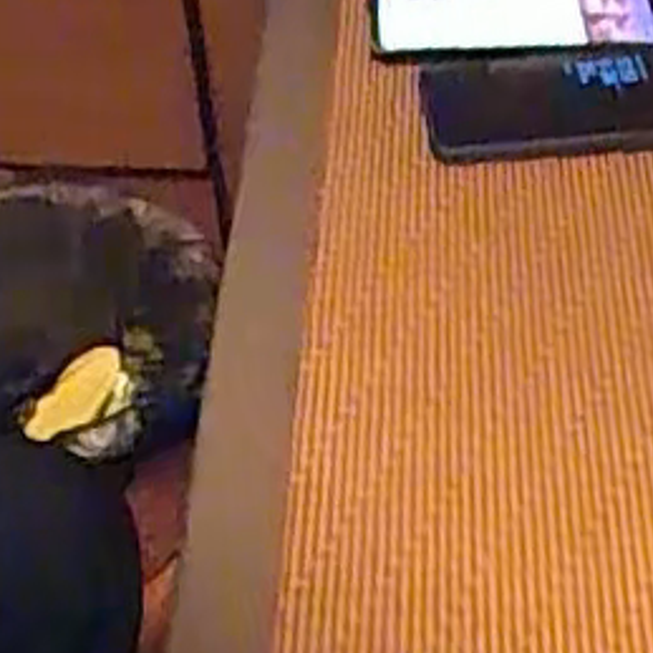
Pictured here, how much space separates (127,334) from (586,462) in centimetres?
53.6

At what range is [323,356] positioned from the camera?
604mm

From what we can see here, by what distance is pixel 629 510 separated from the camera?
0.56m

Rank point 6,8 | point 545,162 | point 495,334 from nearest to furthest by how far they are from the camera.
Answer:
point 495,334 < point 545,162 < point 6,8

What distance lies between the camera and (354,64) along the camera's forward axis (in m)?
0.77

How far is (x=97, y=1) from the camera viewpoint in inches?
36.14

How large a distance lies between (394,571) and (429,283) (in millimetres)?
150

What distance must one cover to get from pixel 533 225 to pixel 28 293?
19.06 inches

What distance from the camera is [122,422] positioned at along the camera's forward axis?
897 mm

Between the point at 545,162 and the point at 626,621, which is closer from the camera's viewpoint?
the point at 626,621

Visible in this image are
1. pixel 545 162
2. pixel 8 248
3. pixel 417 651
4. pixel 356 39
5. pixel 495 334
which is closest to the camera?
pixel 417 651

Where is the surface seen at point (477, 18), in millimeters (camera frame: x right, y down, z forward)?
(83, -169, 764)

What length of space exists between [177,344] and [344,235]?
15.41 inches

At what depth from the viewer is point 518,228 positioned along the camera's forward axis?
665mm

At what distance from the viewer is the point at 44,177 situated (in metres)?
1.01

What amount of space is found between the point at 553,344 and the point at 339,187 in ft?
0.44

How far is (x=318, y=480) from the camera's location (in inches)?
22.24

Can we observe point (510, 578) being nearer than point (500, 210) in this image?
Yes

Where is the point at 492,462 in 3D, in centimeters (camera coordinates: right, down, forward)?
(6.7, 5.4, 57.2)

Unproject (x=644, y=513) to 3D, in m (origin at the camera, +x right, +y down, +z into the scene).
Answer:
(0.124, 0.072, 0.554)

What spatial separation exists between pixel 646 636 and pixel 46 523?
23.3 centimetres

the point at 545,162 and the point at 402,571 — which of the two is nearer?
the point at 402,571

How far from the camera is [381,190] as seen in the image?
2.239 ft
